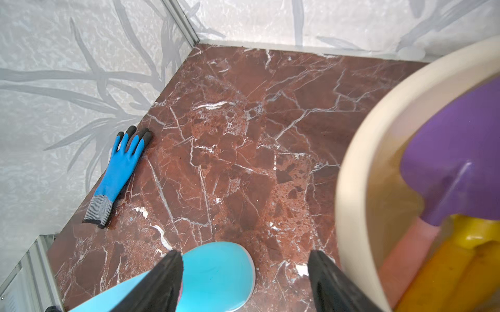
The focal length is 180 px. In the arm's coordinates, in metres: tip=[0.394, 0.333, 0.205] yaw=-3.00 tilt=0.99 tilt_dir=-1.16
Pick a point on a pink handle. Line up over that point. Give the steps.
Pink handle: pixel (403, 261)
Spot straight below the gripper: (293, 256)
Error right in the image ≈ 0.109 m
Error up in the image ≈ -0.002 m
Image right, in the arm's axes = (cos(yaw), sin(yaw)) = (cos(-3.00), sin(-3.00)) = (-0.990, -0.141)
Image up, in the arm's axes = (-sin(yaw), cos(yaw)) = (0.141, -0.990)
Move = error right × image right + error up × image up = 0.109 × (-0.990, -0.141) + (-0.002) × (0.141, -0.990) = (-0.108, -0.013) m
Target = tip + move = (0.394, 0.333) + (-0.108, -0.013) = (0.286, 0.320) m
Length of the move = √((-0.108)² + (-0.013)²) = 0.109 m
Already lined up (within 0.02 m)? 0.109 ≥ 0.02, so no
